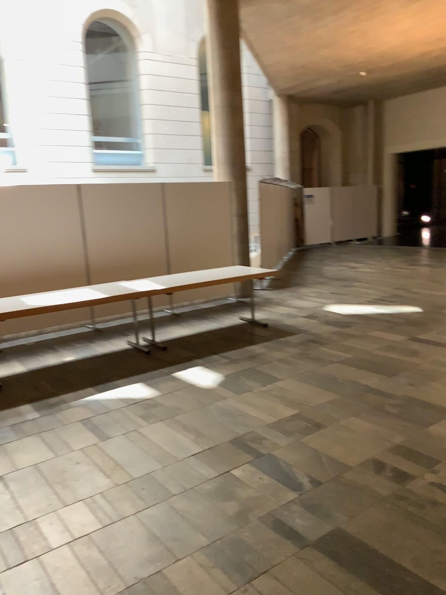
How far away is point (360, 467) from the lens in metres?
2.88

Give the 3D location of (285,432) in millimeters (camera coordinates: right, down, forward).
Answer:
(434, 963, 3367)

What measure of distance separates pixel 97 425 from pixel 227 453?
110cm

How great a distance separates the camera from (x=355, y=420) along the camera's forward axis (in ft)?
11.4

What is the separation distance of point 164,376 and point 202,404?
836 mm

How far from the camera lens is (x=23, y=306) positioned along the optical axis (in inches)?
182

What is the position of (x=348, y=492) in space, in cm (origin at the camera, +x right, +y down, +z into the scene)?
(68, 108, 264)

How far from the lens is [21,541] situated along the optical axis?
2.41 meters

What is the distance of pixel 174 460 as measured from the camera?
3100 mm

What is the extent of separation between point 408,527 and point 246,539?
0.77 m

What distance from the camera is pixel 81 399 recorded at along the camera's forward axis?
13.8 ft

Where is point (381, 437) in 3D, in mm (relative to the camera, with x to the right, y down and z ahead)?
(1037, 952, 3223)

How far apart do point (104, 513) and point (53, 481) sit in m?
0.52

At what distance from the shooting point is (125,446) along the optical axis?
10.9ft

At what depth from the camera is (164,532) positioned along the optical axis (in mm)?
2416

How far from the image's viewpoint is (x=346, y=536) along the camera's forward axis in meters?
2.30
